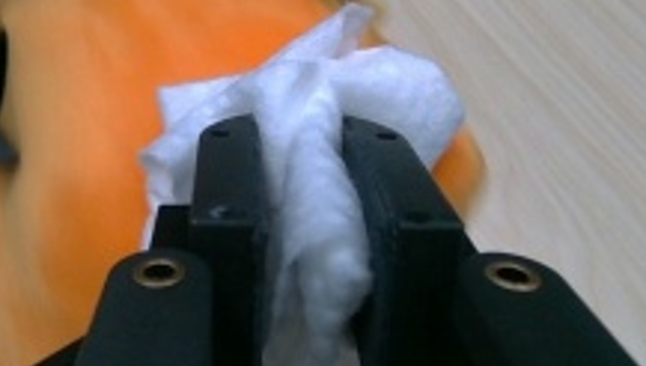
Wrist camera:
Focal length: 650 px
Input: does point (144, 7) sit further than 20 cm away from the lens
(yes/no)
Output: no
Input: does point (471, 117) sit further than 15 cm away from the lens
(yes/no)
Output: yes
Input: does the white wipe located at (317, 135) sit further than 4 cm away from the lens
(yes/no)
Output: yes
